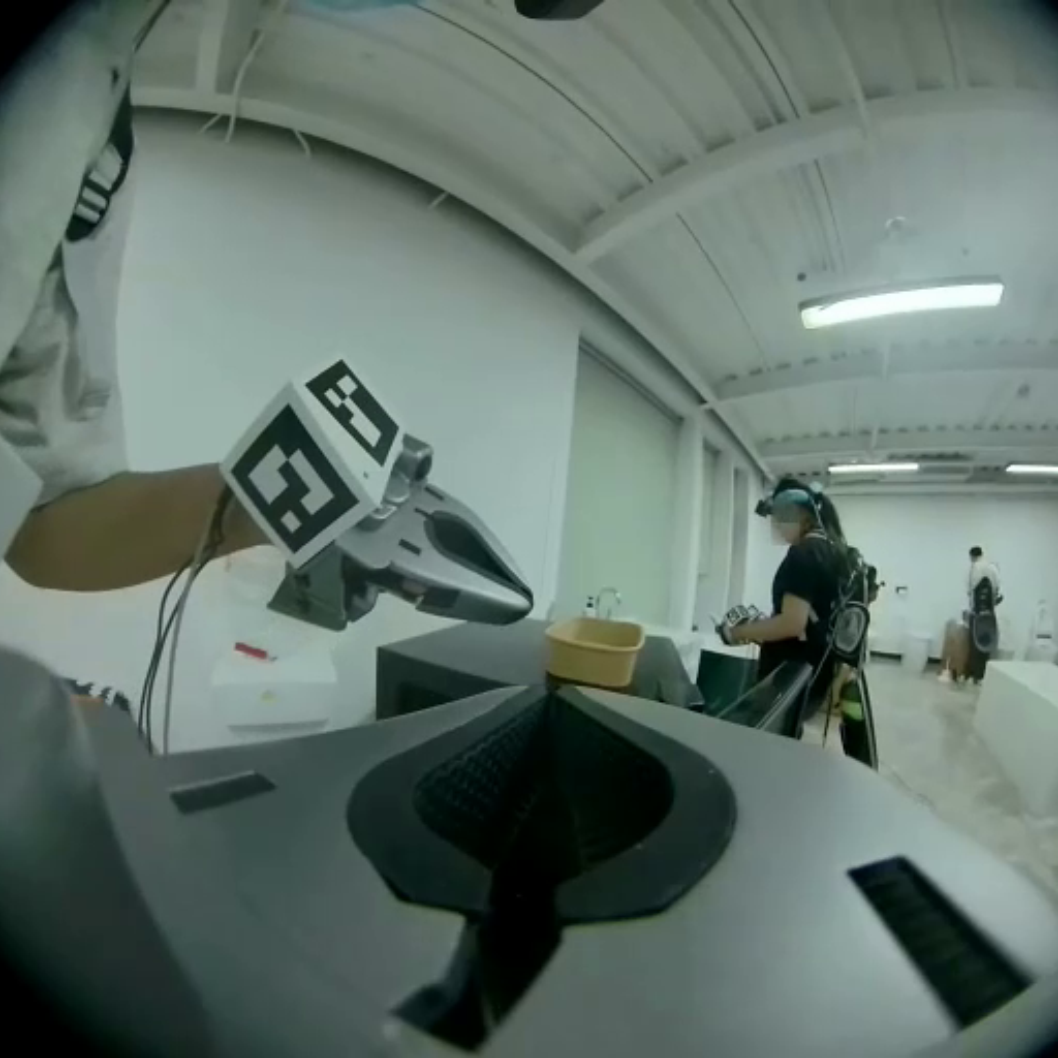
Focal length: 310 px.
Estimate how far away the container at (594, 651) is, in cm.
33.1
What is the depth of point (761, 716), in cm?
25.7
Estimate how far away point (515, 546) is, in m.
1.330
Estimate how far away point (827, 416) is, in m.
2.505
